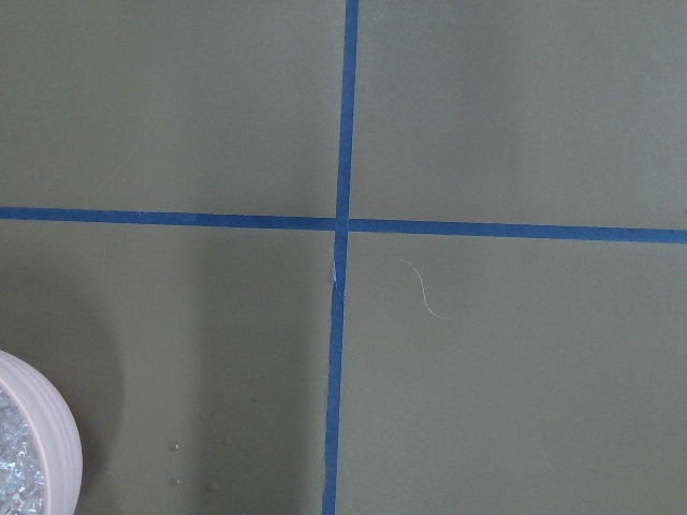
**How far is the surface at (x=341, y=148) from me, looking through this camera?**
39.1 centimeters.

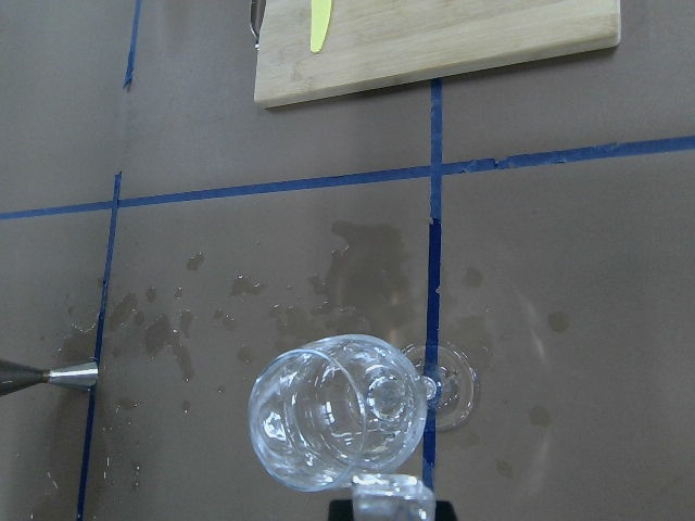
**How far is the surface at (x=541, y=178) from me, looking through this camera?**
38.9 centimeters.

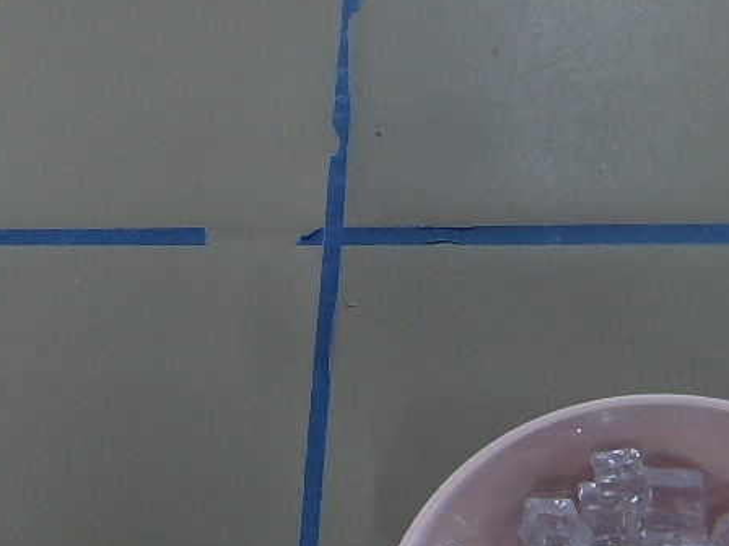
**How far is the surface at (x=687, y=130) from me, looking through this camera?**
38.3 centimeters.

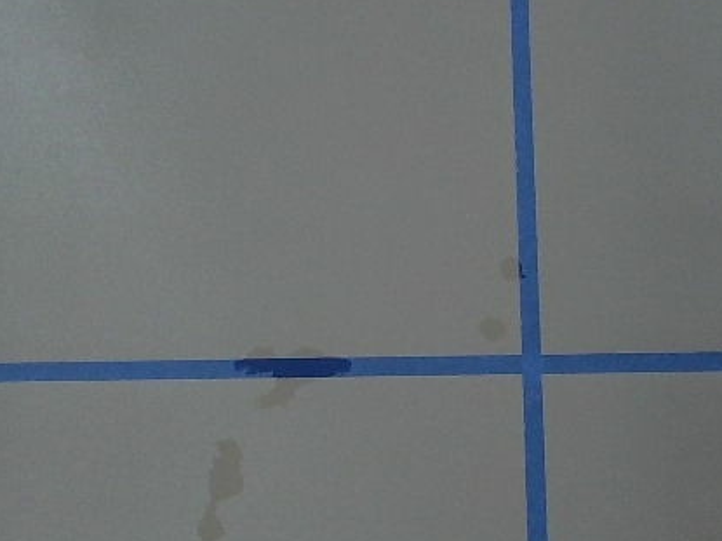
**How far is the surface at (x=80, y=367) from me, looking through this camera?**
43.9 centimeters.

